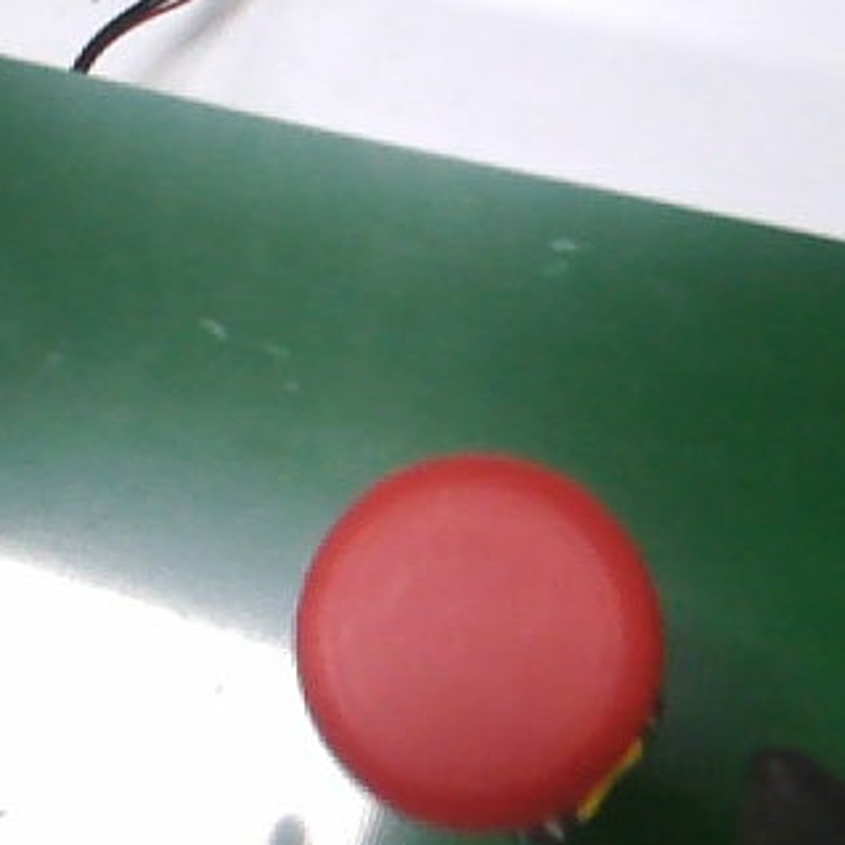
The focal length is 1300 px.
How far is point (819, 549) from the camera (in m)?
0.203
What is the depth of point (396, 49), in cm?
31.0
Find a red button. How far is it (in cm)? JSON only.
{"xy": [478, 610], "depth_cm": 10.9}
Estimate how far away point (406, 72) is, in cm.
30.8
